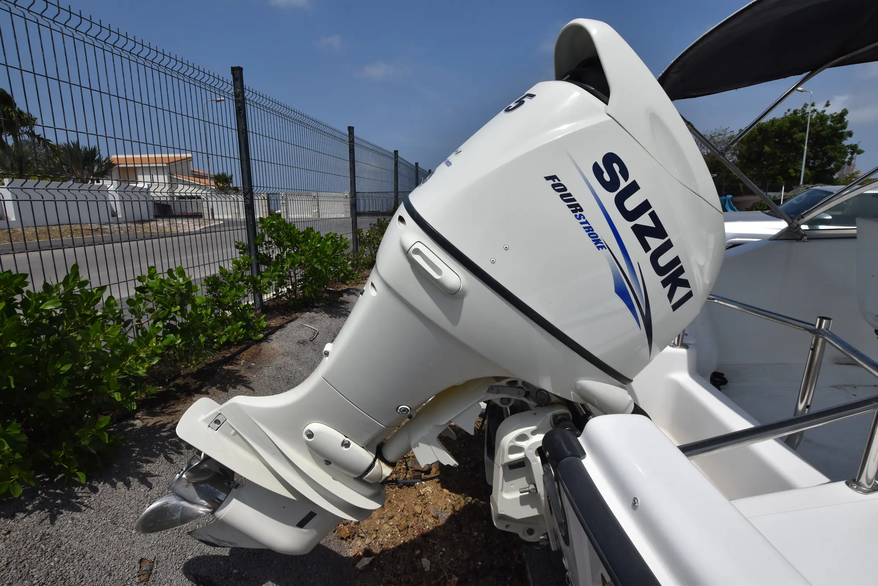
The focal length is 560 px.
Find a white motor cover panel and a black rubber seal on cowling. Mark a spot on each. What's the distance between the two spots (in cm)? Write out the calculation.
White motor cover panel: pixel (582, 216), depth ≈ 134.3 cm
Black rubber seal on cowling: pixel (511, 296), depth ≈ 133.6 cm
Difference across the image ≈ 25.6 cm
Depth difference = 134.3 − 133.6 = 0.7 cm
Straight-line distance = √(difference across the image² + depth difference²) = √(25.6² + 0.7²) = 25.6 cm
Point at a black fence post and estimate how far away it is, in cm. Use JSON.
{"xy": [246, 176], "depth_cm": 392.8}
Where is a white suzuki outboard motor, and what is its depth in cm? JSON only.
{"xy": [479, 314], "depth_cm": 134.9}
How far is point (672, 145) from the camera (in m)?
1.390
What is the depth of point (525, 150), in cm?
135.0
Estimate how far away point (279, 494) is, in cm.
154.0
